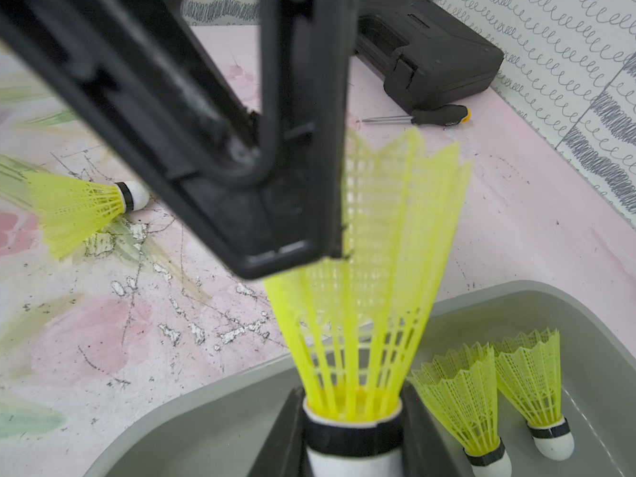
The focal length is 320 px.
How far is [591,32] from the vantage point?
1.281 ft

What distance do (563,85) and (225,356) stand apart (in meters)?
0.56

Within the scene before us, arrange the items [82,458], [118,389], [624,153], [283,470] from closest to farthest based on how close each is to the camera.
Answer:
[283,470] → [82,458] → [118,389] → [624,153]

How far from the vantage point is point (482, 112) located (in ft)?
1.56

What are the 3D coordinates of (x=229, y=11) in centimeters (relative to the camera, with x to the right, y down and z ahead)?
(-14.9, -36.1, 54.0)

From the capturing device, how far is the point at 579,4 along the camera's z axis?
39.6 cm

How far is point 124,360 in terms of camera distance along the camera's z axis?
0.25 meters

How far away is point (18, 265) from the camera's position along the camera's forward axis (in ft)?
0.90

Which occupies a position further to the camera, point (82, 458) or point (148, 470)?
point (82, 458)

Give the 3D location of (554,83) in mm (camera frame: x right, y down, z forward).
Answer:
(367, -224, 449)

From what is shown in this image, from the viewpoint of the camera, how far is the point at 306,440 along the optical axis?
76 mm

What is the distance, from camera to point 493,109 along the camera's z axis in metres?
0.48

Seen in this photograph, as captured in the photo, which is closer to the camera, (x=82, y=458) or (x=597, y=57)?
(x=82, y=458)

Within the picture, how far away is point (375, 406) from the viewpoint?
7.5 centimetres

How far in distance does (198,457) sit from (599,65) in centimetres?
60.1

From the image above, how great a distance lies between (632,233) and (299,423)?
497 millimetres

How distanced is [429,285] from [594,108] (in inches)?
20.86

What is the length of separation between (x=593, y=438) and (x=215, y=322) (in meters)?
0.31

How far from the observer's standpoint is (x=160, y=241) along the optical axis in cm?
29.8

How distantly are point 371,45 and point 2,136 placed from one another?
445mm

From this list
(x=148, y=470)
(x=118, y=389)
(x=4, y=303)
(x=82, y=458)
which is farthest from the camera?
(x=4, y=303)

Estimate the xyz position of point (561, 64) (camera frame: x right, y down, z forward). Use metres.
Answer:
(0.367, -0.244, 0.434)

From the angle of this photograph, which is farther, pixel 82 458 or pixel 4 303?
pixel 4 303
